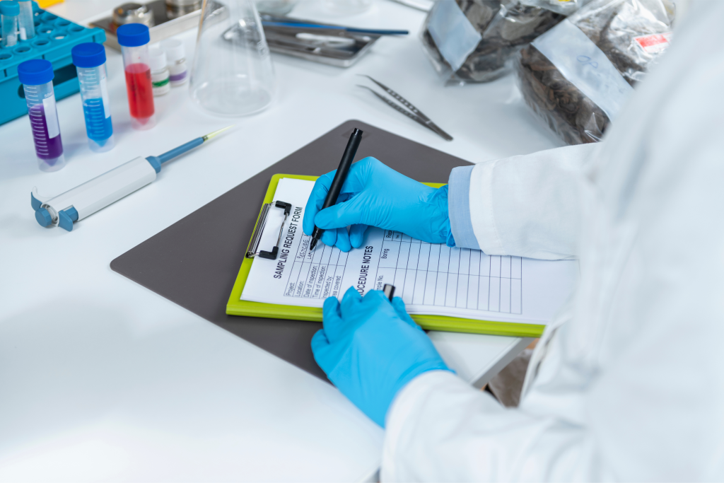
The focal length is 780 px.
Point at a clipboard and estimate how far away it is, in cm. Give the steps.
Position in the image: (317, 312)
Opposite edges: (241, 265), (539, 336)
Size in the image = √((539 - 241)² + (336 - 265)²) = 306 px
Physical size ≈ 25.0 cm
Depth = focal length · physical size / size in the image = 780 · 25.0 / 306 = 63.7 cm
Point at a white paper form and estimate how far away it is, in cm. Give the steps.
Position in the image: (403, 271)
Opposite edges: (255, 259), (568, 294)
Size in the image = √((568 - 255)² + (294 - 259)²) = 315 px
Physical size ≈ 27.0 cm
Depth = focal length · physical size / size in the image = 780 · 27.0 / 315 = 66.9 cm
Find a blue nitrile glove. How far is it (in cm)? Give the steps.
Position in the image: (377, 206)
Opposite edges: (307, 205), (447, 209)
Size in the image = √((447 - 307)² + (209 - 205)²) = 140 px
Physical size ≈ 12.6 cm
Depth = focal length · physical size / size in the image = 780 · 12.6 / 140 = 70.2 cm
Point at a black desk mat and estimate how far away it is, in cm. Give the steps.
Position in the image: (227, 236)
Opposite edges: (166, 297), (418, 143)
Size in the image = √((418 - 166)² + (297 - 143)²) = 295 px
Physical size ≈ 26.6 cm
Depth = focal length · physical size / size in the image = 780 · 26.6 / 295 = 70.3 cm
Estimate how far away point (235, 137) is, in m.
0.867
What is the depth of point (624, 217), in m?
0.458
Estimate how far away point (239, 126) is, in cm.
88.5
